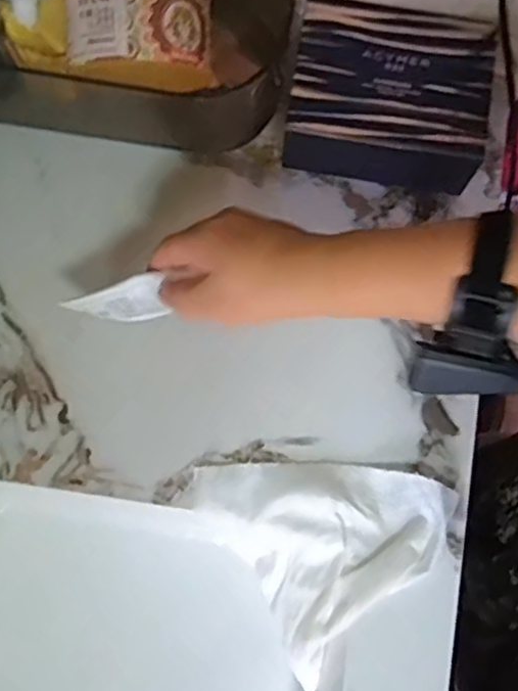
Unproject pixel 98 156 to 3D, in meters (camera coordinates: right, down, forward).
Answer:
(-0.130, -0.153, 0.563)

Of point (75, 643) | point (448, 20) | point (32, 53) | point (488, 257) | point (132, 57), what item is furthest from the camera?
point (75, 643)

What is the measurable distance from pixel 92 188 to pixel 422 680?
0.45 meters

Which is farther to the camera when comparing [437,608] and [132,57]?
[437,608]

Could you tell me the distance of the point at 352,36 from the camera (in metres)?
0.52

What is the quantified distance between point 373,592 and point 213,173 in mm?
347

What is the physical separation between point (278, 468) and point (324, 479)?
0.04 metres

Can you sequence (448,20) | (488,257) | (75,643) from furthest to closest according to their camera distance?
(75,643) → (448,20) → (488,257)

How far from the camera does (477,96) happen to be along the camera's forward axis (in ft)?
1.68

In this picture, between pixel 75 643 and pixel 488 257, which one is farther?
pixel 75 643

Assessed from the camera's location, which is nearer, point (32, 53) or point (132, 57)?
point (132, 57)

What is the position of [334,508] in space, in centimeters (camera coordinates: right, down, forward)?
(5.5, 11.9, 50.2)

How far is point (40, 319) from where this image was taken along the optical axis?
539 millimetres

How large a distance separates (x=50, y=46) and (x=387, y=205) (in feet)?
0.91

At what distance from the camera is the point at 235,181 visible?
1.840 ft

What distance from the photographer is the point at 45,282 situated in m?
0.55

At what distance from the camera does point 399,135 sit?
0.51 meters

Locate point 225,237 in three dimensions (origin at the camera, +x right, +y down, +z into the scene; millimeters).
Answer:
(-20, -65, 414)

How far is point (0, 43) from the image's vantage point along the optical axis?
18.23 inches

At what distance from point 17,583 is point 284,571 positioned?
237 millimetres

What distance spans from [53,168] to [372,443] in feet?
1.11

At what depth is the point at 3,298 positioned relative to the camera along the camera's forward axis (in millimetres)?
545

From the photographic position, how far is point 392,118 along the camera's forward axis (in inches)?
20.02
